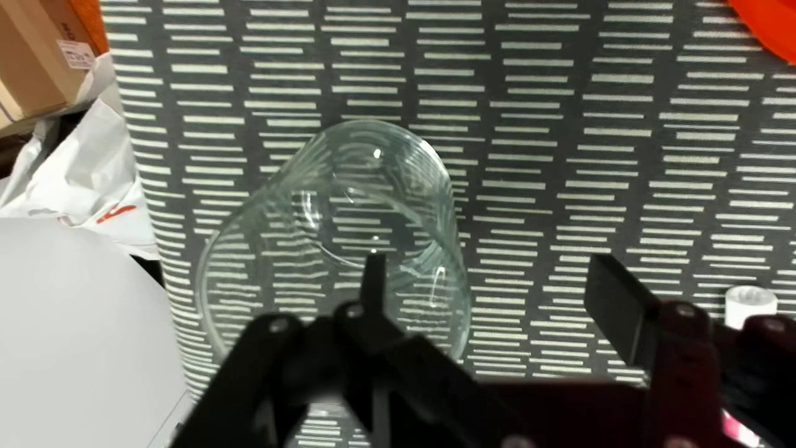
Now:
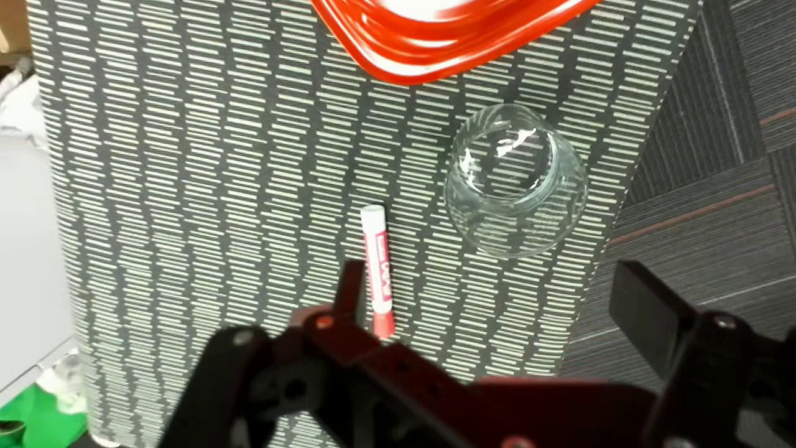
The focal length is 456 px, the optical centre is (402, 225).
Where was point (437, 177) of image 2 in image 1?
out of view
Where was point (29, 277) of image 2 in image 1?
[96, 381]
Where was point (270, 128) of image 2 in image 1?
[564, 193]
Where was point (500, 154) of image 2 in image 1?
out of view
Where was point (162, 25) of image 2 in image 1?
[374, 45]
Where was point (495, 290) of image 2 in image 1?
out of view
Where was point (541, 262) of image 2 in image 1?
out of view
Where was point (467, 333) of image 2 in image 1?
out of view
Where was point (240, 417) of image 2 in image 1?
on the gripper
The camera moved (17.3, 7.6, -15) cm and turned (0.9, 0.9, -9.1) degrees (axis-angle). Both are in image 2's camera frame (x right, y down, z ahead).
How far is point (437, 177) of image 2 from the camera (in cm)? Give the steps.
In image 1: out of view, so can't triangulate
Depth ≈ 35.1 cm
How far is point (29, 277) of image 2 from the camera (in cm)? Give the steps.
In image 1: (96, 381)
Lens distortion: small
With the camera's turn undone = (96, 381) rotated by (-0.9, -0.9, 9.1) degrees = (62, 339)
Shift in y = 339 - 277 = 62 px
Pixels from centre = 339 - 225 = 114 px
Depth = (focal length * move down - pixels from centre * move ahead) / shift = (456 * 7.6 - 114 * (-15)) / 62 = (3465.6 - (-1710)) / 62 = 5175.6 / 62 = 83.5 cm
